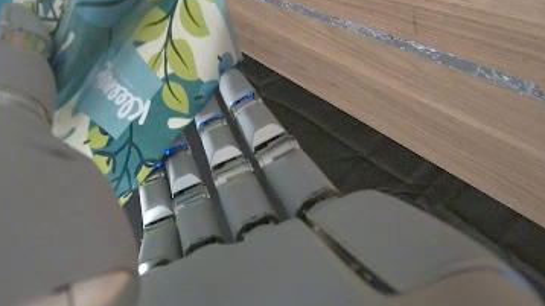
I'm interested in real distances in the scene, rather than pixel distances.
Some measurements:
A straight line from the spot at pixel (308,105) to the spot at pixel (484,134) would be 0.365 m long.
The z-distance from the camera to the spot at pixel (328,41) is 0.541 m.
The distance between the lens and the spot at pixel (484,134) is 0.452 m.
